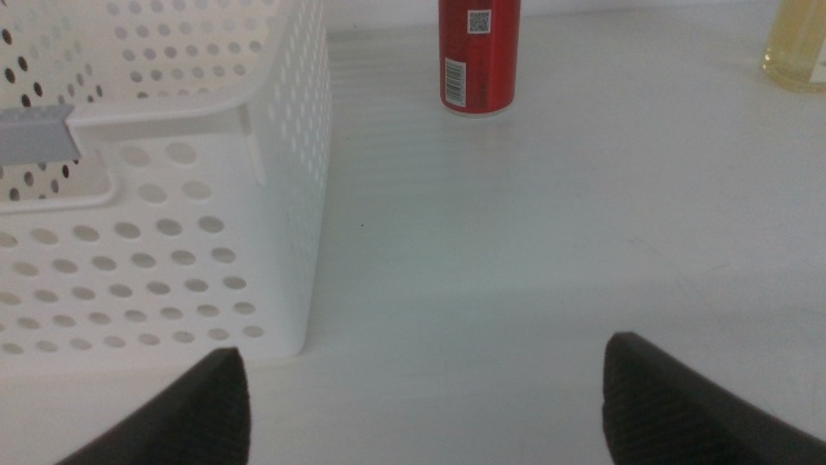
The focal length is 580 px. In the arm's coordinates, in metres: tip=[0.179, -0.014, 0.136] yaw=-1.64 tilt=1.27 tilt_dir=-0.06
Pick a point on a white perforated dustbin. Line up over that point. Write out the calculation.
White perforated dustbin: pixel (156, 194)
Where the gripper would land: below the picture
Offset right in the picture ≈ -0.093 m
Offset up in the picture ≈ 0.094 m
Picture right, in the arm's axes = (cos(yaw), sin(yaw)) = (cos(-1.64), sin(-1.64)) = (-0.069, -0.998)
Picture up, in the arm's axes = (-sin(yaw), cos(yaw)) = (0.998, -0.069)
Move = offset right × picture right + offset up × picture up = -0.093 × (-0.069, -0.998) + 0.094 × (0.998, -0.069) = (0.100, 0.086) m
New position = tip + move = (0.179, -0.014) + (0.100, 0.086) = (0.279, 0.072) m
Length of the move = √(0.100² + 0.086²) = 0.132 m
Lined up already (within 0.02 m)? 0.132 ≥ 0.02, so no
